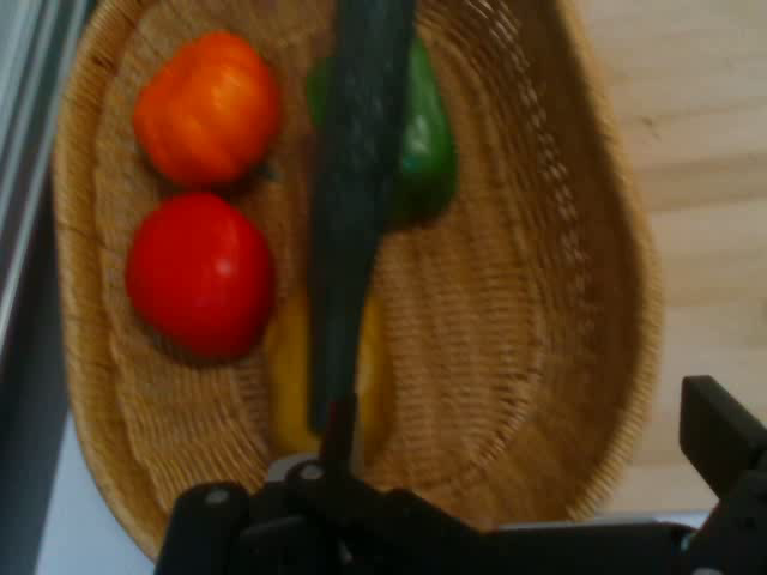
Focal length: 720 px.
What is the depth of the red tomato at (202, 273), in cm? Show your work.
Actual span ~ 7.3 cm
Endpoints: (140, 227), (266, 321)
Span in the image = sqrt((266 - 140)**2 + (321 - 227)**2) = 157 px
Depth = focal length * actual span / span in the image = 720 * 7.3 / 157 = 33.5 cm
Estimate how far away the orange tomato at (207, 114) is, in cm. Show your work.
Actual span ~ 7.5 cm
Endpoints: (153, 160), (267, 65)
Span in the image = sqrt((267 - 153)**2 + (160 - 65)**2) = 148 px
Depth = focal length * actual span / span in the image = 720 * 7.5 / 148 = 36.5 cm
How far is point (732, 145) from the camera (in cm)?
35.5
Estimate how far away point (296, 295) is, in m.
0.338
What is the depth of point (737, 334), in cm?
33.3
